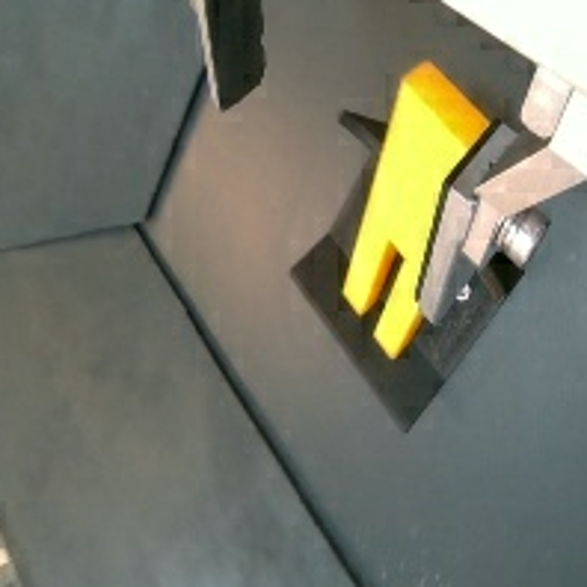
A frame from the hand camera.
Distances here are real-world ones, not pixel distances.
Next, the distance between the spot at pixel (214, 440) and the spot at pixel (250, 117). Answer in a sentence.
=> The segment joining the spot at pixel (214, 440) and the spot at pixel (250, 117) has a length of 21.5 centimetres.
How far back from the lens is the spot at pixel (256, 229)? Answer in a sentence.
=> The spot at pixel (256, 229) is at a depth of 40.7 centimetres.
Does the spot at pixel (573, 294) appear closer to the camera than the spot at pixel (283, 200) in this picture?
=> Yes.
How far apart, point to point, are the spot at pixel (303, 306) and the spot at pixel (283, 200)? Answer in a sentence.
=> The distance from the spot at pixel (303, 306) to the spot at pixel (283, 200) is 7.0 centimetres.
depth from camera for the spot at pixel (250, 117)
Answer in a sentence.
=> Along the camera's viewing axis, the spot at pixel (250, 117) is 39.7 centimetres out.
